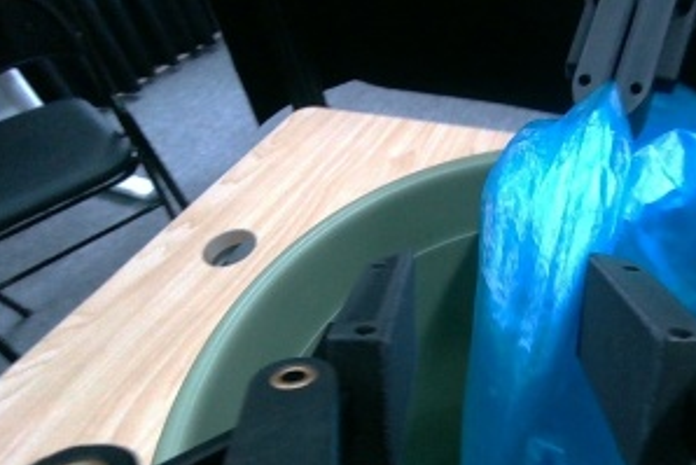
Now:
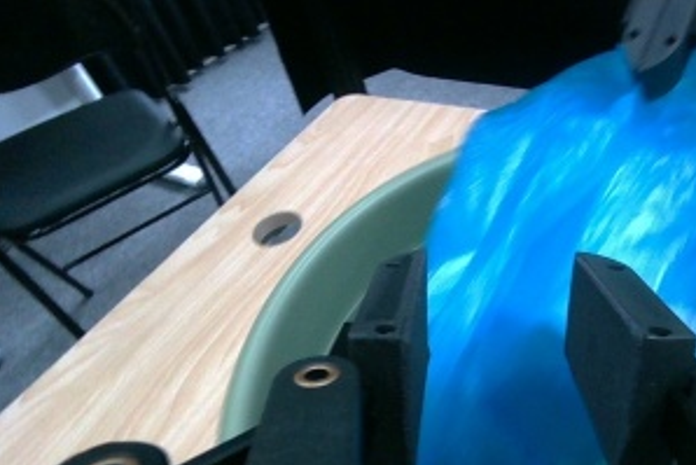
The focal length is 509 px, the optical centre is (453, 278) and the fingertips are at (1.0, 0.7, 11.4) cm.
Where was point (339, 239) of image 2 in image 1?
[303, 256]
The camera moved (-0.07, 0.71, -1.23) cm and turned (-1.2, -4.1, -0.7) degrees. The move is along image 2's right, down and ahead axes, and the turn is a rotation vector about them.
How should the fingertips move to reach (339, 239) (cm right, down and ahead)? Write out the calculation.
In image 1: (303, 256)
Lens distortion: small
Without the rotation = (303, 256) rotated by (1.2, 4.1, 0.7) degrees = (342, 244)
Shift in y = 244 − 239 = 5 px, too small to triangulate
Estimated depth ≈ 18.1 cm
Right of the camera = (x − centre x) × depth ÷ focal length = (339 − 453) × 18.1 ÷ 509 = -4.1 cm
Down from the camera = (y − centre y) × depth ÷ focal length = (239 − 278) × 18.1 ÷ 509 = -1.4 cm
From the fingertips = (right, down, depth) − fingertips = (-4.1, -1.4, 18.1) − (1.0, 0.7, 11.4) = (-5.1, -2.1, 6.7) cm
Would closing now pinch that exact spot? no
